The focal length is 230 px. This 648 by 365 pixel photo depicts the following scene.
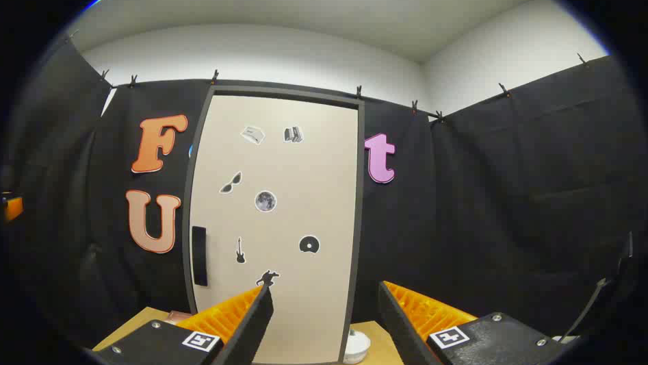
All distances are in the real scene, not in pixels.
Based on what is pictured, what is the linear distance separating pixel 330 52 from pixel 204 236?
184.5cm

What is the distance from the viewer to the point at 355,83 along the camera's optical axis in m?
1.56

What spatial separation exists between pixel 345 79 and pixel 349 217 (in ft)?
4.83

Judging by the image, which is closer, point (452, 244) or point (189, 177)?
point (189, 177)

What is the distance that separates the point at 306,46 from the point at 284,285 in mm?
1908

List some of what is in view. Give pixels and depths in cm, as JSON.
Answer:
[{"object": "cream door", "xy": [273, 222], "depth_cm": 44.9}]

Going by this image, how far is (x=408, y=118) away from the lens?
124.7 centimetres

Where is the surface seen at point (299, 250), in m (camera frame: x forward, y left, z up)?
(0.445, 0.053, -0.165)

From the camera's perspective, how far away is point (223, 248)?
0.41 meters

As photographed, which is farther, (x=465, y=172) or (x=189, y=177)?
(x=465, y=172)

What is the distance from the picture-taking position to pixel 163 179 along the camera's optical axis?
0.80 m

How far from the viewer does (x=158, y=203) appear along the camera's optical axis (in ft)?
2.55

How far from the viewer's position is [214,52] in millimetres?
1280

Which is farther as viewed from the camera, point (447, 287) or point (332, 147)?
point (447, 287)

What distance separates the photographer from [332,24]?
1.53 m

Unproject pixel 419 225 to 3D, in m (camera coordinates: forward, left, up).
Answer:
(1.137, -0.547, -0.277)

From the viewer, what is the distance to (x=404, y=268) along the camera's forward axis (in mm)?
1070

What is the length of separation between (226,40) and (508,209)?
2.33m
